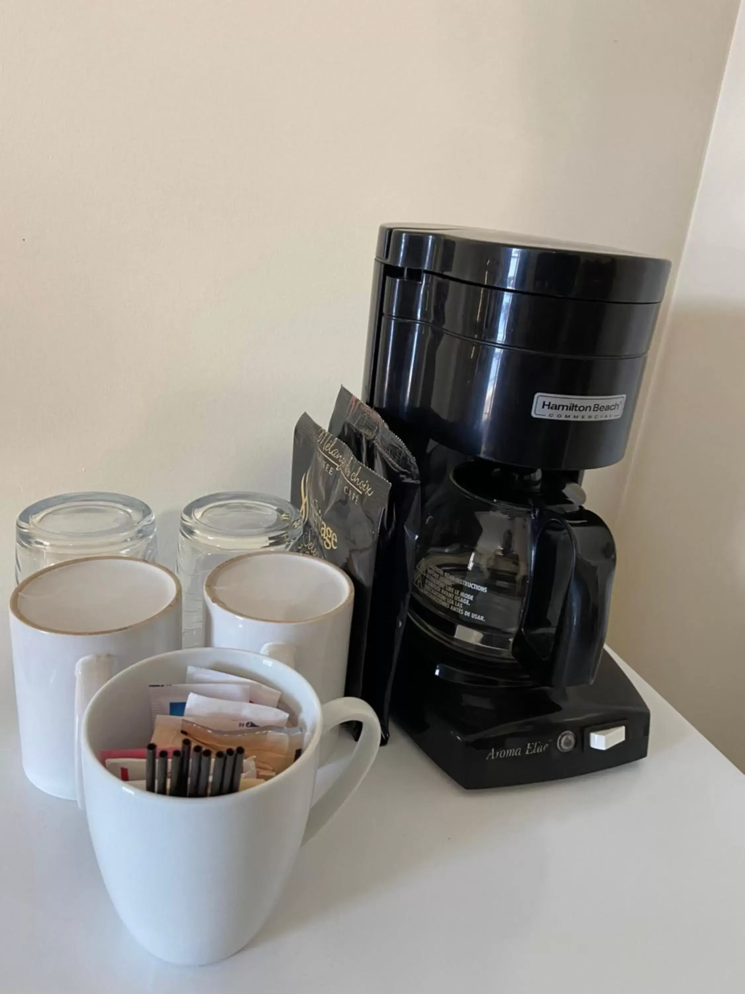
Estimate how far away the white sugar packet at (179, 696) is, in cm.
45.3
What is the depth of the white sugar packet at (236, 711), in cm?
43.7
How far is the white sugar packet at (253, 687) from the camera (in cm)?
45.9
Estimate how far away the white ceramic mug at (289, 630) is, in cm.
54.6
